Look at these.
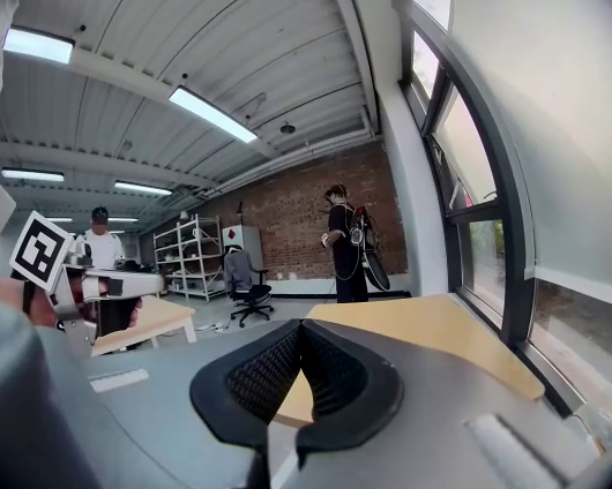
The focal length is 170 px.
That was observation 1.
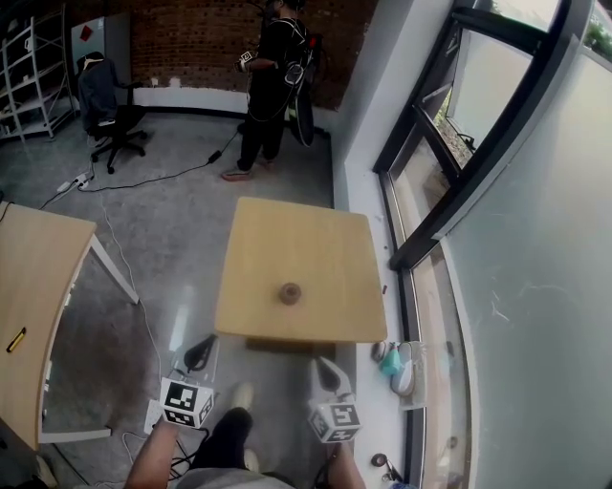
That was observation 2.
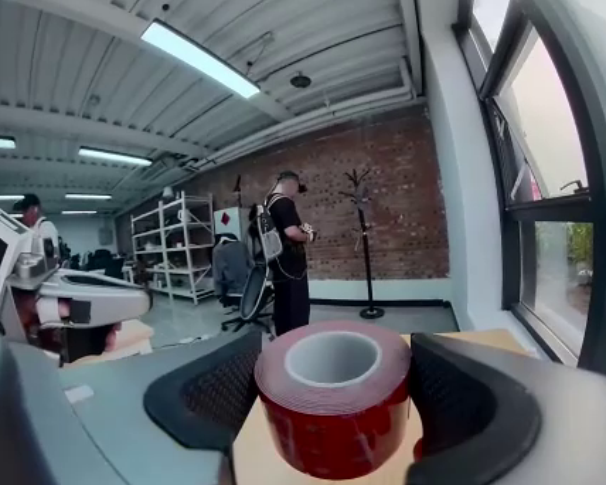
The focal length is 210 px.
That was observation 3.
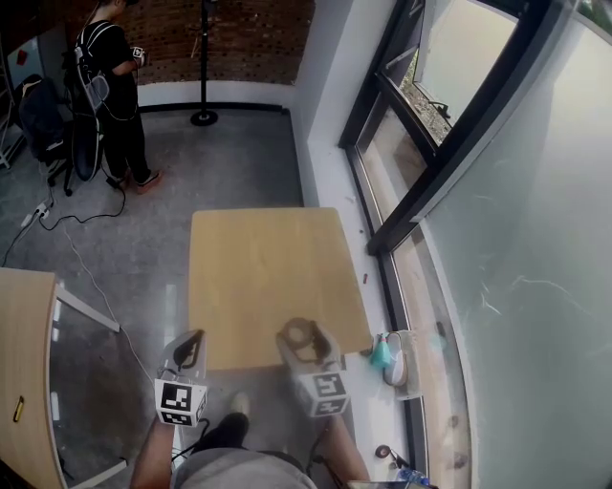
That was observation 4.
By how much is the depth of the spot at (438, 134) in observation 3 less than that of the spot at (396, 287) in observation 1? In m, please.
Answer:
0.84 meters.
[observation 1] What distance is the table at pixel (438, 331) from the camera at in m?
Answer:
0.41 meters.
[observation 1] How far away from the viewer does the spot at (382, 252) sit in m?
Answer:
2.67 meters.
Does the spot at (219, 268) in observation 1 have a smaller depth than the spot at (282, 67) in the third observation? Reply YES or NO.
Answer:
NO.
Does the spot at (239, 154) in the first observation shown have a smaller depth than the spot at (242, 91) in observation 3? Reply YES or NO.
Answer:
NO.
